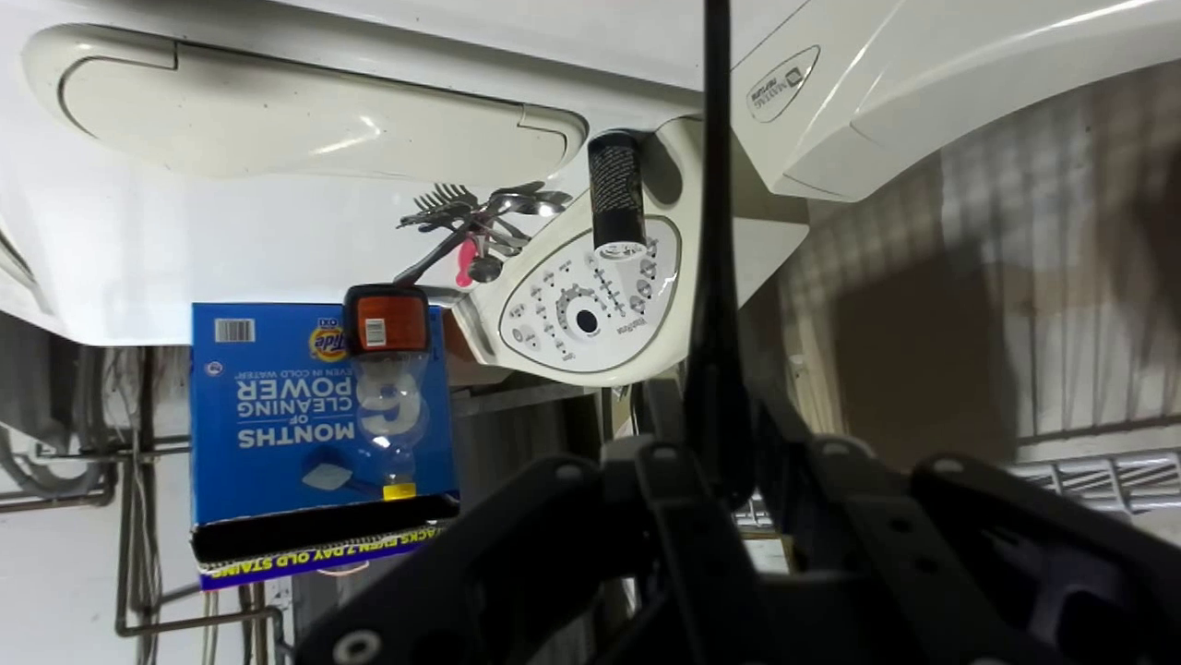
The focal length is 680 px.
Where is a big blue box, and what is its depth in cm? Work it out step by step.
Pixel: (280, 527)
Edge pixels: (321, 305), (325, 566)
Apparent span = sqrt((325 - 321)^2 + (566 - 305)^2) = 261 px
True span ≈ 29.2 cm
Depth = focal length * true span / apparent span = 680 * 29.2 / 261 = 76.1 cm
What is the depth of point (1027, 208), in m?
0.643
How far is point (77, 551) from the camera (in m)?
1.595
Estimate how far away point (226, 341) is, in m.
0.736
